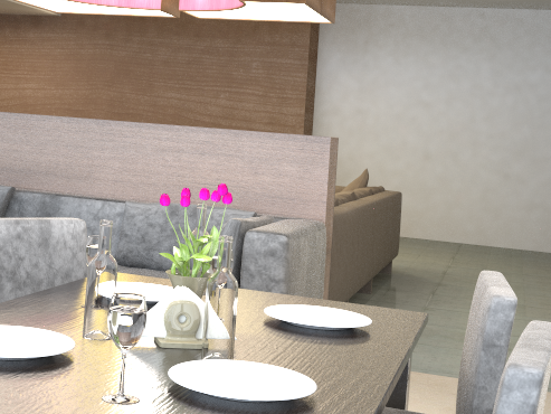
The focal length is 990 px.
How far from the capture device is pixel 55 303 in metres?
1.99

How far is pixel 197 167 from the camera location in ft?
15.8

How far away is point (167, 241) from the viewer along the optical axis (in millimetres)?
4526

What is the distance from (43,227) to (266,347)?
2.58ft

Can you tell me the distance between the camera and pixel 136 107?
1106 centimetres

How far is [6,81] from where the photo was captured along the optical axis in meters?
11.4

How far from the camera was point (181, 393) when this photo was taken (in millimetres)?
1436

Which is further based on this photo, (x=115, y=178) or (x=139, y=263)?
(x=115, y=178)

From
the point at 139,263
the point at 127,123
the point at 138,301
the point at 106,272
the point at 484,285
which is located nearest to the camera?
the point at 138,301

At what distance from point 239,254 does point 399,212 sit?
3893 millimetres

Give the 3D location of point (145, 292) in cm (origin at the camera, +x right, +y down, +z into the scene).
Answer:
(-29, 19, 221)

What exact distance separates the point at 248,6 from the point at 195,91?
3.92m

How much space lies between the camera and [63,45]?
11232 mm

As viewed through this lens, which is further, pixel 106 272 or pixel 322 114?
pixel 322 114

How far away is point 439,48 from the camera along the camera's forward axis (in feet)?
35.3

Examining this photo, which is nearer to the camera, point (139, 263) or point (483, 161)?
point (139, 263)

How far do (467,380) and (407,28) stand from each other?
9.31 metres

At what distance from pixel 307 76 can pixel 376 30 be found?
3.18 ft

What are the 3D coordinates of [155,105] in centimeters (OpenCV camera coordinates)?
(-134, -112, 1101)

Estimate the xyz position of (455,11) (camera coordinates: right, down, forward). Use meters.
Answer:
(1.94, -2.10, 10.70)

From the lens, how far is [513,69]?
1061cm

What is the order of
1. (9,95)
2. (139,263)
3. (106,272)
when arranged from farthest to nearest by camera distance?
(9,95) → (139,263) → (106,272)

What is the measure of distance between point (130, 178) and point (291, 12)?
9.36 feet
